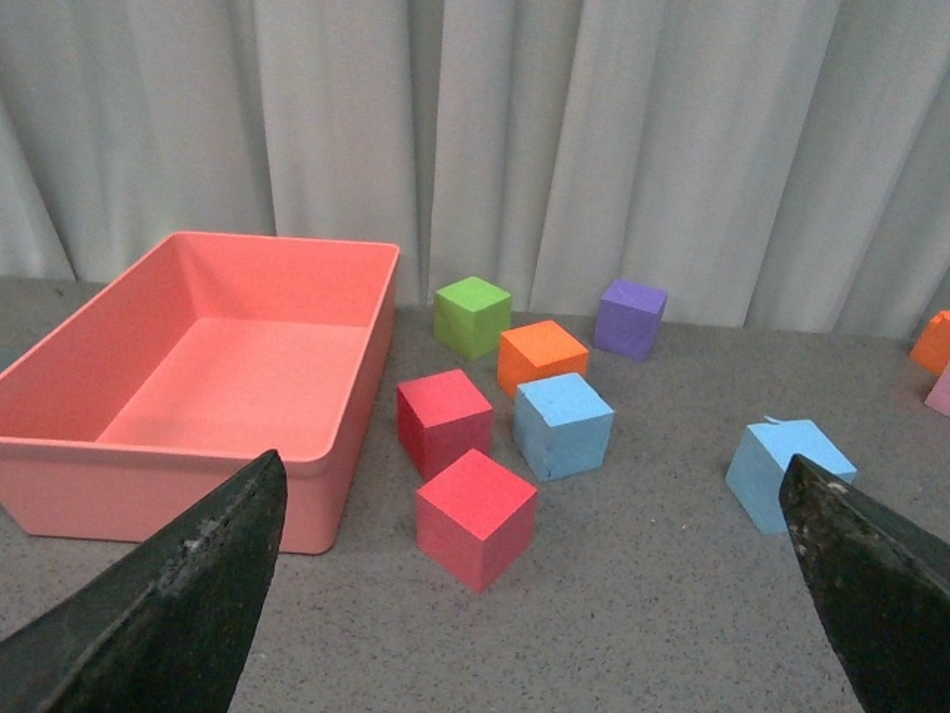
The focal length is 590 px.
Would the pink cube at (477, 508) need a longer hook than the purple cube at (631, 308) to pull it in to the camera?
no
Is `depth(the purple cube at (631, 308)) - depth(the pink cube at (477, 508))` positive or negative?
positive
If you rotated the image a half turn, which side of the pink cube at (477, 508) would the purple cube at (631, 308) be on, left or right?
left
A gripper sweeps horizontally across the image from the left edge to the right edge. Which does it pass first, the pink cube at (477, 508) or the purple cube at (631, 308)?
the pink cube
